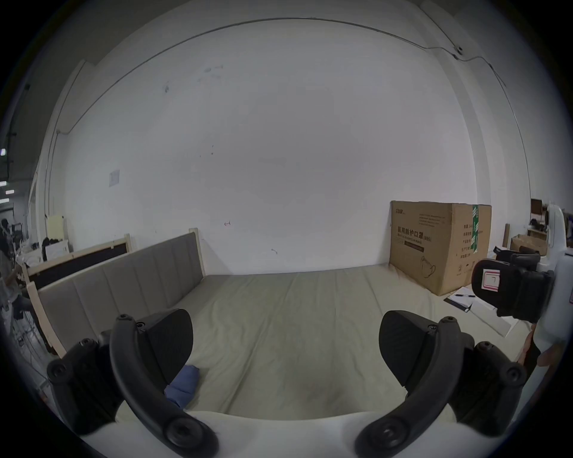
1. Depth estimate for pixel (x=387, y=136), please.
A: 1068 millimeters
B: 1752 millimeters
A
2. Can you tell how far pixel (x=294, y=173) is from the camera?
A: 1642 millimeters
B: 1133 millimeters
B
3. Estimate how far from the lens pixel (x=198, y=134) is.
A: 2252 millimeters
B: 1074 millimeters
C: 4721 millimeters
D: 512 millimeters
B
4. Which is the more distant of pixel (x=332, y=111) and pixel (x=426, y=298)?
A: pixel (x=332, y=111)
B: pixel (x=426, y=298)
A
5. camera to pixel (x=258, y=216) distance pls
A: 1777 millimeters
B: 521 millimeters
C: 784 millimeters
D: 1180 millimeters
D
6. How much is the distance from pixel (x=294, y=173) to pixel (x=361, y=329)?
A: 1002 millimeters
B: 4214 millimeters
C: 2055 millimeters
A
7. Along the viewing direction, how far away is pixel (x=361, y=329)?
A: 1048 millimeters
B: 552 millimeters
B
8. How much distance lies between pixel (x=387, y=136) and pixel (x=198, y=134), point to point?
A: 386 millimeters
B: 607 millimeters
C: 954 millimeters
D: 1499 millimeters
D
